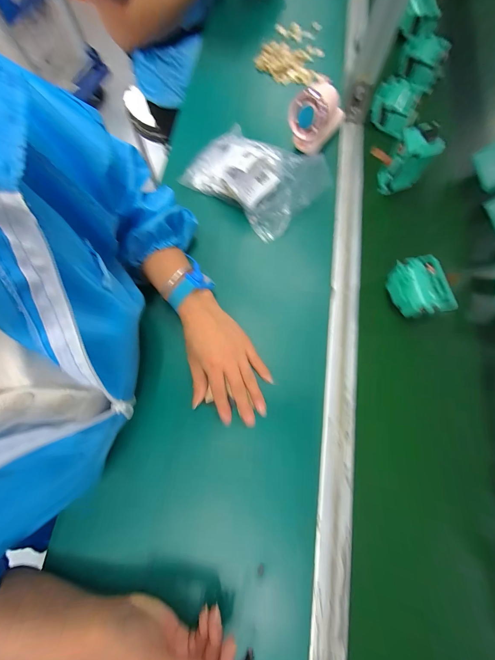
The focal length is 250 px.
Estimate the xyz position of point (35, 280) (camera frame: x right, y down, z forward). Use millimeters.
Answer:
(-124, -28, 142)

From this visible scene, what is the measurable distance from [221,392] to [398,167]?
42.2 cm

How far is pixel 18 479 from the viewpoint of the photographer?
16.8cm

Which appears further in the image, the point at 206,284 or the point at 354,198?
the point at 354,198

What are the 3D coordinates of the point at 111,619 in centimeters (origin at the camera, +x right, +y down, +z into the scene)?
(-12.9, 27.5, 22.9)

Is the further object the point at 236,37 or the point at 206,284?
the point at 236,37

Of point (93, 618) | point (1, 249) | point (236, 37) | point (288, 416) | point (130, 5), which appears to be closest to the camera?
point (1, 249)

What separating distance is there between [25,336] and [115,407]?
9.5cm

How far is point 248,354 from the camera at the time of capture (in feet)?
1.030

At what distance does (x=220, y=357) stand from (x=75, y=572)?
0.285m

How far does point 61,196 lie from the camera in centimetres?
19.1

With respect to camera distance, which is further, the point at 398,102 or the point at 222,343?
the point at 398,102

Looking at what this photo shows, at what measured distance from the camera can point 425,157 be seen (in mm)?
358

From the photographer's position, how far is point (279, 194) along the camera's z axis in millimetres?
361

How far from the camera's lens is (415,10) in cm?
48.2

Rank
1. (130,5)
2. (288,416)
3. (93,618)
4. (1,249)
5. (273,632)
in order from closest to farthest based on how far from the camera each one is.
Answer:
(1,249) → (93,618) → (273,632) → (288,416) → (130,5)

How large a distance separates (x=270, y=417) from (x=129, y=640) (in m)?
0.278

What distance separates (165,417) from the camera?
1.295 ft

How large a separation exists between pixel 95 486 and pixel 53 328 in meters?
0.268

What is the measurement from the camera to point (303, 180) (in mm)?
367

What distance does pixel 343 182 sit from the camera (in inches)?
16.24

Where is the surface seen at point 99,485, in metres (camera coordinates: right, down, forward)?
(-0.192, 0.203, 0.315)

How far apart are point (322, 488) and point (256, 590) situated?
0.142 metres
